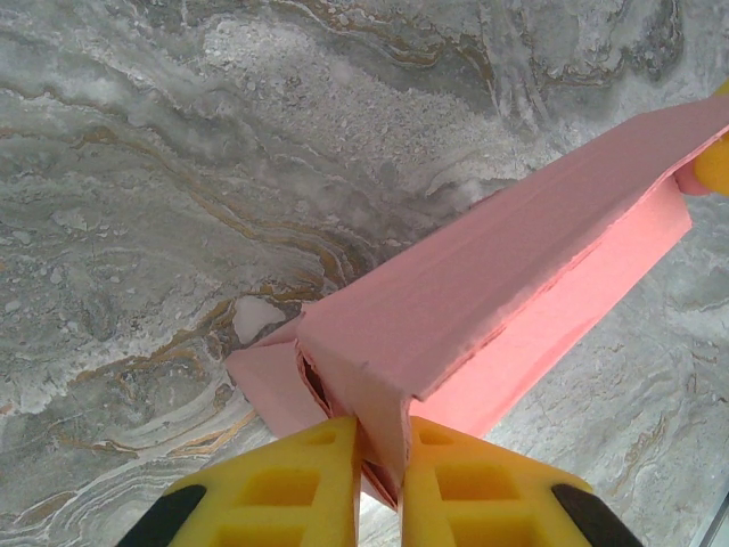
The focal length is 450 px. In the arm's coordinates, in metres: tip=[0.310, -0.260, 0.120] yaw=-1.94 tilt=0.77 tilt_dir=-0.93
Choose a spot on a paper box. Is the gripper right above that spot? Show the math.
Paper box: pixel (501, 274)
Going straight down, the gripper lands at: (282, 407)
Offset right in the image ≈ 0.012 m
Offset up in the image ≈ 0.033 m
Image right, in the arm's axes = (cos(yaw), sin(yaw)) = (cos(-1.94), sin(-1.94)) = (-0.361, -0.933)
Image up, in the arm's axes = (-sin(yaw), cos(yaw)) = (0.933, -0.361)
Move = offset right × image right + offset up × image up = 0.012 × (-0.361, -0.933) + 0.033 × (0.933, -0.361) = (0.026, -0.023) m
New position = tip + move = (0.310, -0.260) + (0.026, -0.023) = (0.336, -0.283) m
Length of the move = √(0.026² + (-0.023)²) = 0.035 m
Lined up (within 0.02 m)? 0.035 ≥ 0.02, so no
